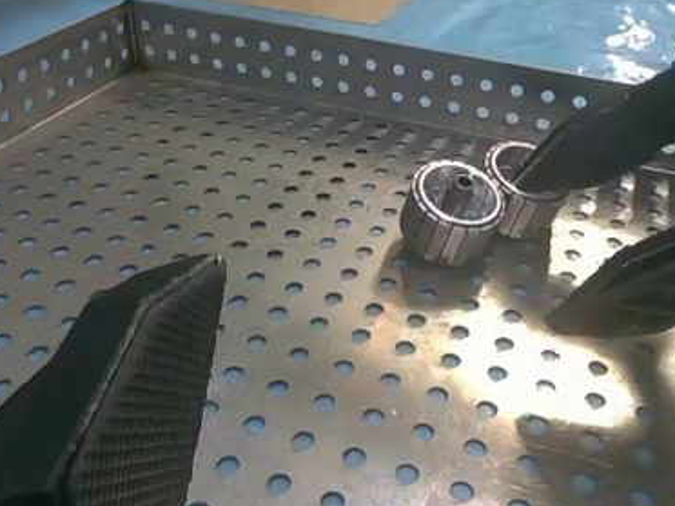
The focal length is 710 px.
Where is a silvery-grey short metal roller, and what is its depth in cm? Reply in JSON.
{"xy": [450, 213], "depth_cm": 27.1}
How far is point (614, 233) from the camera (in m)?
0.281
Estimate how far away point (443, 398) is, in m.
0.208
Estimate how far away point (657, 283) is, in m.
0.209
